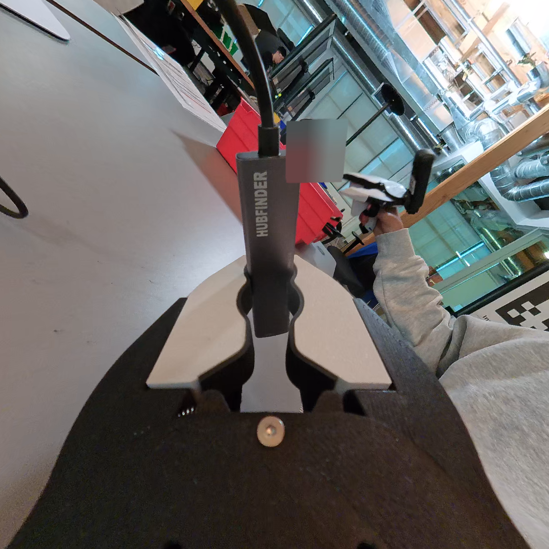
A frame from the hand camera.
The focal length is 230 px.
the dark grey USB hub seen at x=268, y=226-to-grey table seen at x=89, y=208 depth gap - 73 millimeters
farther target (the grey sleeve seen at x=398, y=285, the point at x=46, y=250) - the grey sleeve seen at x=398, y=285
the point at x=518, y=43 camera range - 1948 millimeters
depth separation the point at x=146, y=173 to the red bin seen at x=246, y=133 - 200 millimeters
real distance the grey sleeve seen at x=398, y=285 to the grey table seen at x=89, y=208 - 515 millimeters
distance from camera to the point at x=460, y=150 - 3690 millimeters
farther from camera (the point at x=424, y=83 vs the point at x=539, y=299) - the point at x=424, y=83
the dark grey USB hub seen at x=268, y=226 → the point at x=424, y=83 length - 5453 millimeters
